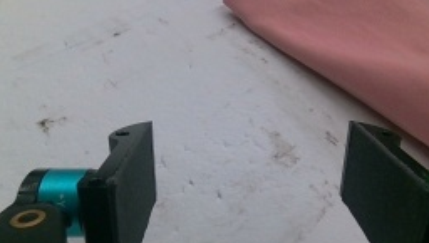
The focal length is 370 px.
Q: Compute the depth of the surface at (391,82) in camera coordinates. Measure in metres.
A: Around 0.200 metres.
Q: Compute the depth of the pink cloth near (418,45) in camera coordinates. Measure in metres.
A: Around 0.217 metres.
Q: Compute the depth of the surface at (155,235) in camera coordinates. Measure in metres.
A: Around 0.146 metres.
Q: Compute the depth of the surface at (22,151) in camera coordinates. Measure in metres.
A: Around 0.160 metres.
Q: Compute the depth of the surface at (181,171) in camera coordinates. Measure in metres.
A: Around 0.168 metres.
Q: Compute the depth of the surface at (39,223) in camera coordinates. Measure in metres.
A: Around 0.067 metres.
